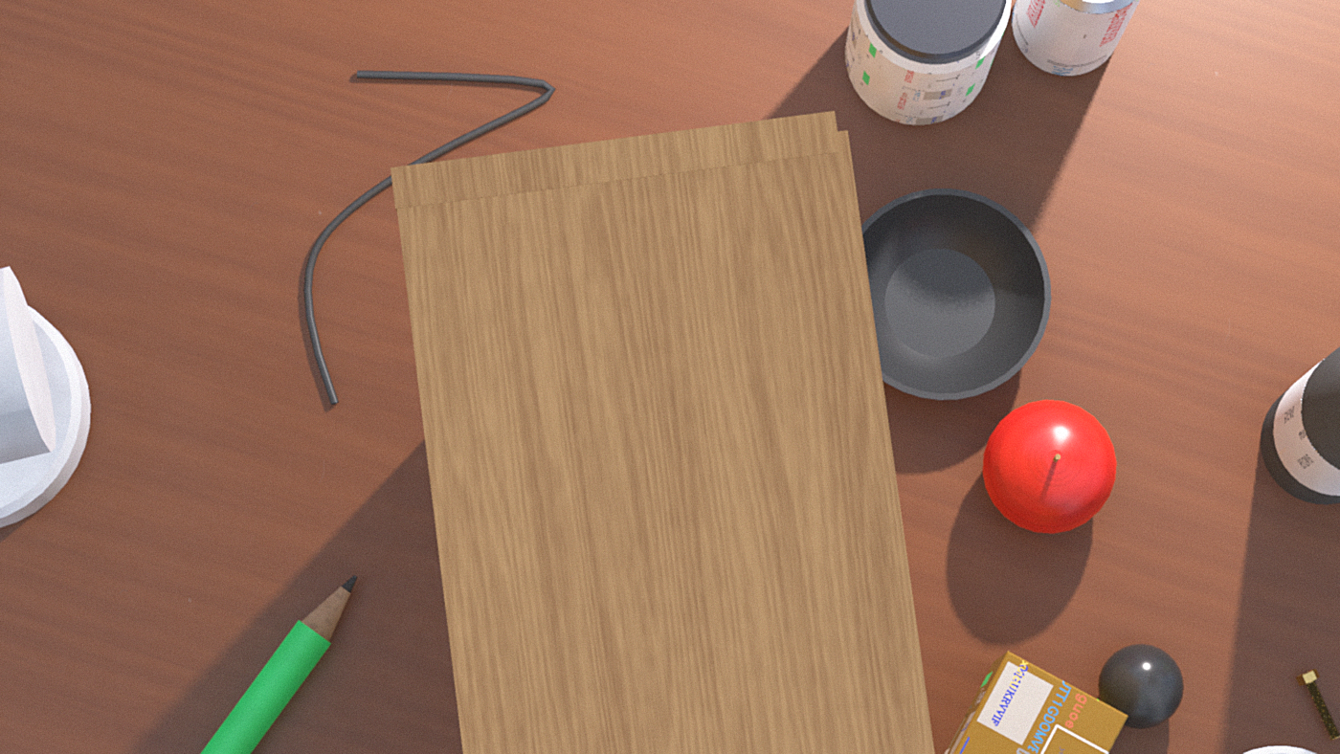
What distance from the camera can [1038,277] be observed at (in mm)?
1743

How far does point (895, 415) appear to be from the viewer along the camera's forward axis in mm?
1760

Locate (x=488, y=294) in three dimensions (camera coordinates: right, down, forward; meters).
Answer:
(-0.061, -0.028, 1.234)

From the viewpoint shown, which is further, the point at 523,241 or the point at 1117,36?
the point at 1117,36

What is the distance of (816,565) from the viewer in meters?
1.221

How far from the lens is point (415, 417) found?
1760 mm

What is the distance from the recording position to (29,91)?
1.783 metres

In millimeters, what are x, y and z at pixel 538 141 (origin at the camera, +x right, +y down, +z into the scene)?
(-64, -114, 1779)

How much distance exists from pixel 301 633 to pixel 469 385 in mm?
522

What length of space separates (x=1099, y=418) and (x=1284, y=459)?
96 mm

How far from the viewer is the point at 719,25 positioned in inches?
70.36

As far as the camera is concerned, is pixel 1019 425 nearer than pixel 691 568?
No

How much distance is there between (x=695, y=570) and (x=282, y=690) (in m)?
0.544

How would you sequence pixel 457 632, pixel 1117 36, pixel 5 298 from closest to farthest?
pixel 457 632 < pixel 5 298 < pixel 1117 36

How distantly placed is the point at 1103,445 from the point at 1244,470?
3.44 inches

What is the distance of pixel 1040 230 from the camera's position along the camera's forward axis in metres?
1.773

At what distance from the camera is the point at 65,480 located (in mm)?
1747
